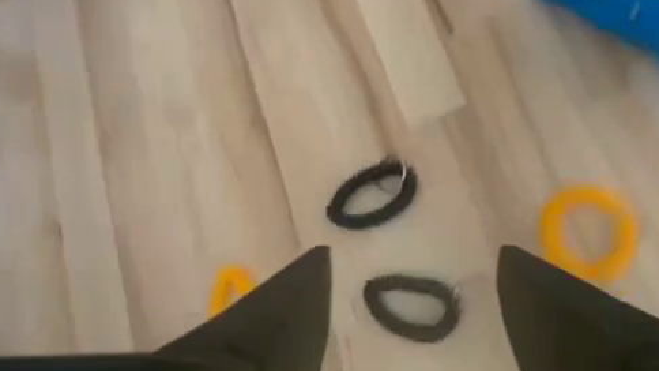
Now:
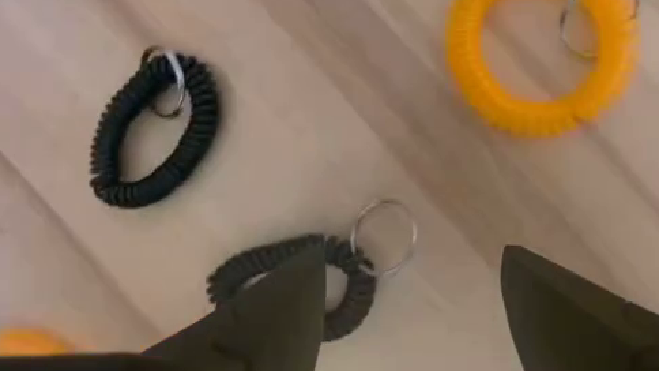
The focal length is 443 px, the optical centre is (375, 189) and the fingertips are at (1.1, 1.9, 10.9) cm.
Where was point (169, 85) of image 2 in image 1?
[392, 176]
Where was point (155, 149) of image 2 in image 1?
[368, 203]
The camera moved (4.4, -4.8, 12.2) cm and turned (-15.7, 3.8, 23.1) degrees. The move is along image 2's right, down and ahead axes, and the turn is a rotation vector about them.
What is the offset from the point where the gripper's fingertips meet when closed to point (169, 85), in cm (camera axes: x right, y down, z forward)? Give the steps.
In image 1: (392, 176)
Lens distortion: small
Corrected for the turn = (392, 176) rotated by (15.7, -3.8, -23.1) degrees = (331, 54)
Disparity in x = 331 − 169 = 162 px
Pixels from centre = 331 − 375 = -44 px
Depth = (focal length × move right − pixels from centre × move ahead) / disparity = (443 × 4.4 − (-44) × 12.2) / 162 = (1949.2 − (-536.8)) / 162 = 2486 / 162 = 15.3 cm
Right of the camera = (x − centre x) × depth / focal length = (169 − 375) × 15.3 / 443 = -7.1 cm
Down from the camera = (y − centre y) × depth / focal length = (85 − 189) × 15.3 / 443 = -3.6 cm
Offset = (right, down, depth) − fingertips = (-7.1, -3.6, 15.3) − (1.1, 1.9, 10.9) = (-8.2, -5.5, 4.4) cm
Between the fingers? no
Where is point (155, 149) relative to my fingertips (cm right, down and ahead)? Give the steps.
In image 1: (368, 203)
Lens distortion: small
Corrected for the turn = (368, 203) rotated by (15.7, -3.8, -23.1) degrees = (320, 90)
Disparity in x = 320 − 155 = 165 px
Pixels from centre = 320 − 375 = -55 px
Depth = (focal length × move right − pixels from centre × move ahead) / disparity = (443 × 4.4 − (-55) × 12.2) / 165 = (1949.2 − (-671)) / 165 = 2620.2 / 165 = 15.9 cm
Right of the camera = (x − centre x) × depth / focal length = (155 − 375) × 15.9 / 443 = -7.9 cm
Down from the camera = (y − centre y) × depth / focal length = (149 − 189) × 15.9 / 443 = -1.4 cm
Offset = (right, down, depth) − fingertips = (-7.9, -1.4, 15.9) − (1.1, 1.9, 10.9) = (-9.0, -3.3, 5.0) cm
Between the fingers? no
